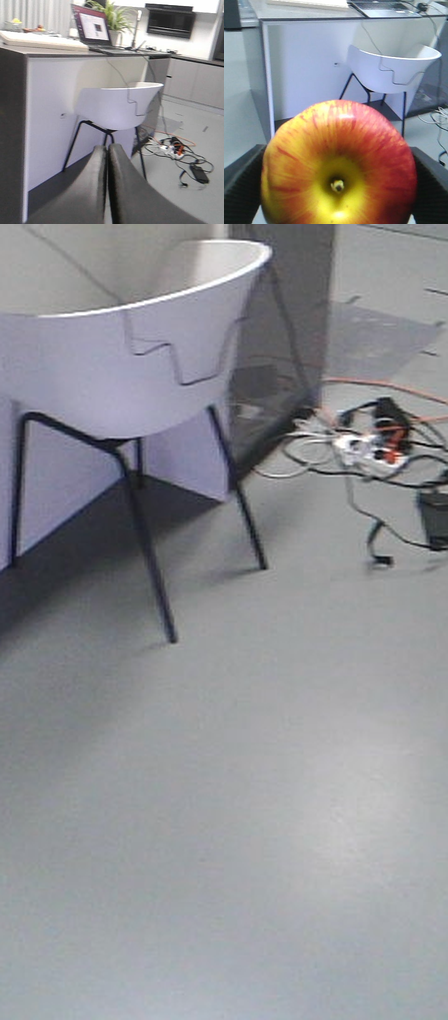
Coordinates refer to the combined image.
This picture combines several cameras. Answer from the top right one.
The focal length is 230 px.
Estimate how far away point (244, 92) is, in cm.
202.3
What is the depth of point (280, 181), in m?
0.094
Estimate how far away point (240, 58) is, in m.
2.438
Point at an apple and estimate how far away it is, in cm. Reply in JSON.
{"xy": [343, 154], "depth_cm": 9.8}
